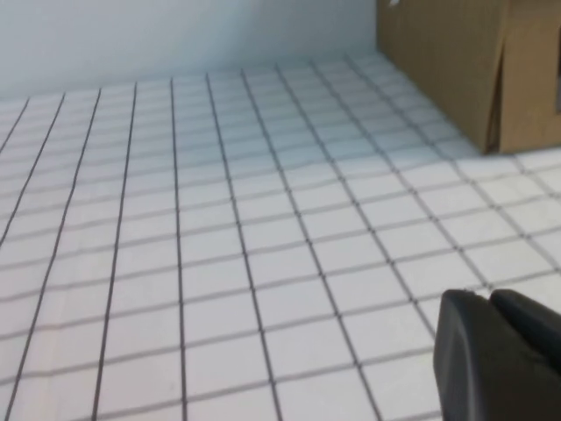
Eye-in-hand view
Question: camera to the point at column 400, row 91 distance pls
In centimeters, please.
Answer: Its depth is about 57.8 centimeters.

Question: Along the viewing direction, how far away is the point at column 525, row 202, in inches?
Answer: The depth is 15.4 inches.

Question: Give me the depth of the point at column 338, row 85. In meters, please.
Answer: It's roughly 0.609 meters from the lens.

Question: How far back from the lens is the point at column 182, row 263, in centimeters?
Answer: Roughly 37.2 centimeters from the viewpoint.

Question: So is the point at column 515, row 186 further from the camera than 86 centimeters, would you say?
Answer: No.

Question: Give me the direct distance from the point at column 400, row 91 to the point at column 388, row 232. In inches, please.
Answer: 10.1 inches

